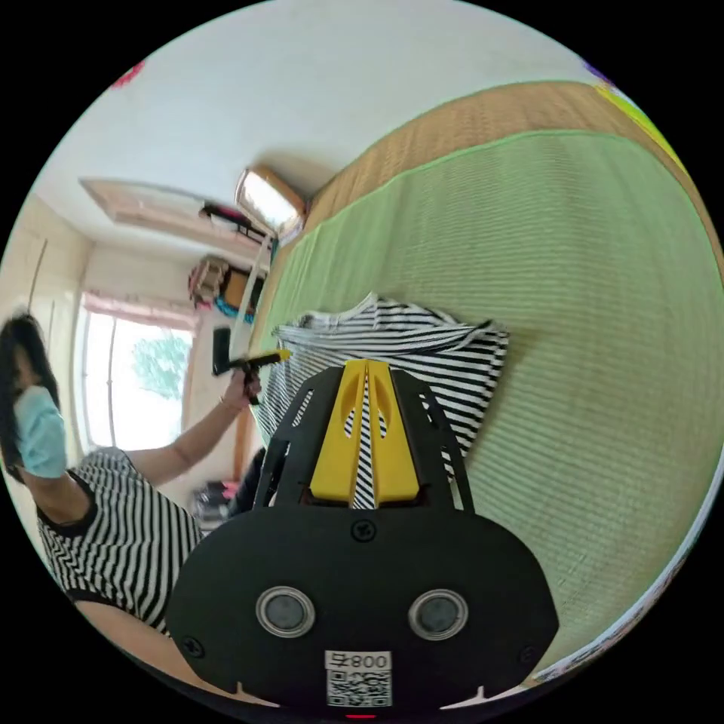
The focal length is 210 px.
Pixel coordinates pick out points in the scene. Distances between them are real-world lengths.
Input: How far from pixel (512,243) is pixel (446,336)?
Output: About 17.5 cm
Input: How far into the scene is pixel (262,219), counting from the camera?
Output: About 108.9 cm
Input: Does pixel (242,224) lie farther from the camera than pixel (512,243)?
Output: Yes
Input: Which lies at the greater depth: pixel (250,211) or pixel (429,368)?
Output: Pixel (250,211)
Input: In the actual world, pixel (242,224) is how far from pixel (262,219)?
Output: About 28.4 cm
